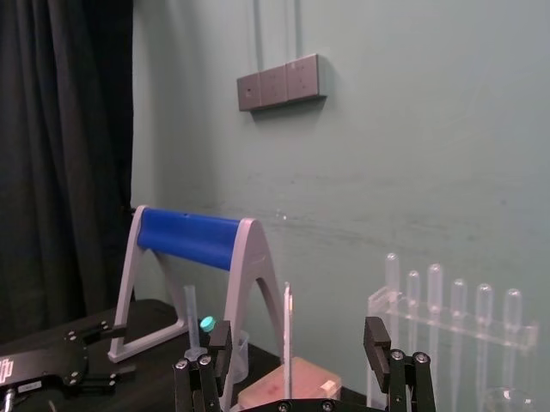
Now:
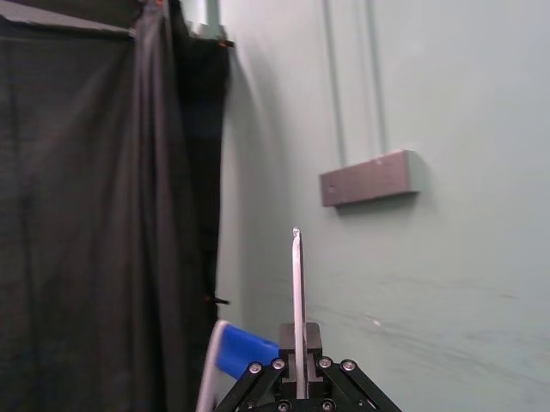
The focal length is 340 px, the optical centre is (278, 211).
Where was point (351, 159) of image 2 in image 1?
[268, 62]
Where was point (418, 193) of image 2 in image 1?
[326, 97]
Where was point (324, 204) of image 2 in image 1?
[241, 109]
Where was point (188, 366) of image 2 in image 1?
[106, 264]
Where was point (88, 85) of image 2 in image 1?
out of view
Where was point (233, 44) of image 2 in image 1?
out of view
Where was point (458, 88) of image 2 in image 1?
out of view
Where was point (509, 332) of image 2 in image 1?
[386, 212]
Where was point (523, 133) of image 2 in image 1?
[413, 43]
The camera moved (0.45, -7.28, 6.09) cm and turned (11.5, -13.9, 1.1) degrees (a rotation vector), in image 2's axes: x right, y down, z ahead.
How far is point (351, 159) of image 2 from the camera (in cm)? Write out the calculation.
Match in image 1: (268, 62)
Lens distortion: small
Corrected for the turn = (268, 62) rotated by (-11.5, 13.9, -1.1) degrees = (348, 135)
Parallax in y = 135 - 159 = -24 px
Pixels from centre = 135 - 211 = -76 px
Depth = (focal length · move down - pixels from centre · move ahead) / parallax = (340 · (-7.28) - (-76) · 6.09) / (-24) = (-2475.2 - (-462.84)) / (-24) = -2012.36 / (-24) = 83.8 cm
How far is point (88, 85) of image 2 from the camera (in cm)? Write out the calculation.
Match in image 1: out of view, so can't triangulate
Depth ≈ 116.0 cm
